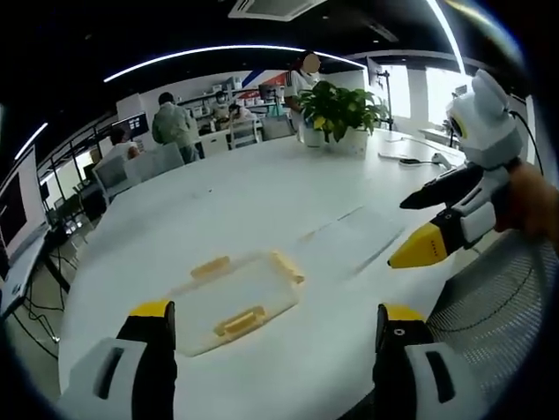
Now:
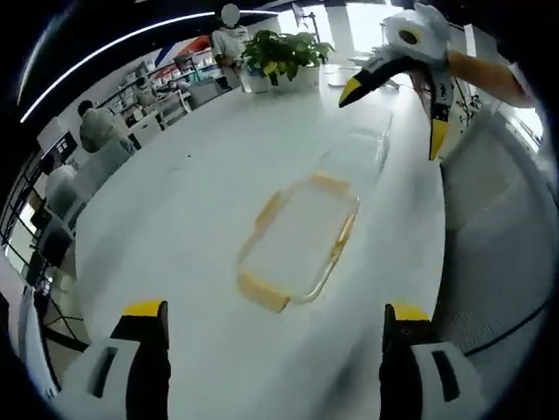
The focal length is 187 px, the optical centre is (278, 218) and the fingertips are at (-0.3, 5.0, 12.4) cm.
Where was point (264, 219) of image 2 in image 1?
[205, 274]
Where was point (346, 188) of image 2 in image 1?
[293, 281]
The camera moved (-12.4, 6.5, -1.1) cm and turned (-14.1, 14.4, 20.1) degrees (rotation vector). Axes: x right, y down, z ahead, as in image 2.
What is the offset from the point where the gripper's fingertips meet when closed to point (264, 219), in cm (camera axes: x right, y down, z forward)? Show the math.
Match in image 1: (205, 274)
Lens distortion: small
Without the rotation = (205, 274) rotated by (14.1, -14.4, -20.1) degrees = (170, 262)
Disparity in x = 170 - 264 = -94 px
Pixels from centre = 170 - 278 = -108 px
Depth = (focal length · move right - pixels from centre · move ahead) / disparity = (187 · (-12.4) - (-108) · (-1.1)) / (-94) = (-2318.8 - 118.8) / (-94) = -2437.6 / (-94) = 25.9 cm
Right of the camera = (x - centre x) · depth / focal length = (264 - 278) · 25.9 / 187 = -1.9 cm
Down from the camera = (y - centre y) · depth / focal length = (219 - 218) · 25.9 / 187 = 0.1 cm
Offset = (right, down, depth) - fingertips = (-1.9, 0.1, 25.9) - (-0.3, 5.0, 12.4) = (-1.6, -4.9, 13.5) cm
Would the fingertips close on that exact spot? no
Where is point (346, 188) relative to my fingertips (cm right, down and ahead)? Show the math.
Match in image 1: (293, 281)
Lens distortion: small
Without the rotation = (293, 281) rotated by (14.1, -14.4, -20.1) degrees = (259, 233)
Disparity in x = 259 - 346 = -87 px
Pixels from centre = 259 - 278 = -19 px
Depth = (focal length · move right - pixels from centre · move ahead) / disparity = (187 · (-12.4) - (-19) · (-1.1)) / (-87) = (-2318.8 - 20.9) / (-87) = -2339.7 / (-87) = 26.9 cm
Right of the camera ≈ 10.2 cm
Down from the camera ≈ -4.5 cm
Offset = (right, down, depth) - fingertips = (10.2, -4.5, 26.9) - (-0.3, 5.0, 12.4) = (10.5, -9.5, 14.5) cm
Would the fingertips close on that exact spot? no
